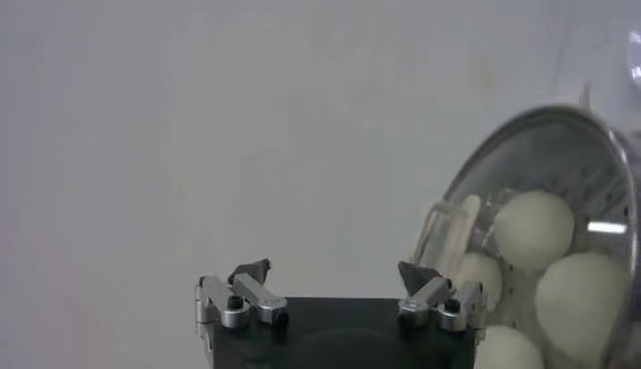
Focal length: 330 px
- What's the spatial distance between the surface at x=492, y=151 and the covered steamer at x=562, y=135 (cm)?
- A string stretched from the surface at x=492, y=151 to the covered steamer at x=562, y=135 would measure 7.0 cm.
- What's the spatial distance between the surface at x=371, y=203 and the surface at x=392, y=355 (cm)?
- A string stretched from the surface at x=371, y=203 to the surface at x=392, y=355 would measure 50.7 cm.
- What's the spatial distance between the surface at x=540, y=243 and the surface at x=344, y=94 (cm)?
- A string stretched from the surface at x=540, y=243 to the surface at x=344, y=94 would measure 43.5 cm.
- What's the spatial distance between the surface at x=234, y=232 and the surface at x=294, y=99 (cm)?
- A string stretched from the surface at x=234, y=232 to the surface at x=294, y=99 would measure 28.1 cm.
